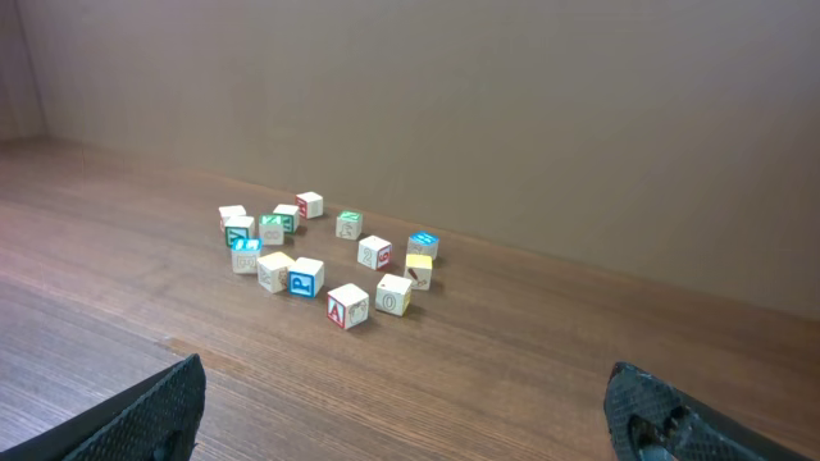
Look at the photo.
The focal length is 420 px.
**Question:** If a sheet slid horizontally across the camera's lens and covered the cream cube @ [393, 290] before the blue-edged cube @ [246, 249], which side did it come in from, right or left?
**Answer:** right

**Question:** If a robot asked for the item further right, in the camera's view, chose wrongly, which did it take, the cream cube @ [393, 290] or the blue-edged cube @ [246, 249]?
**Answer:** the blue-edged cube

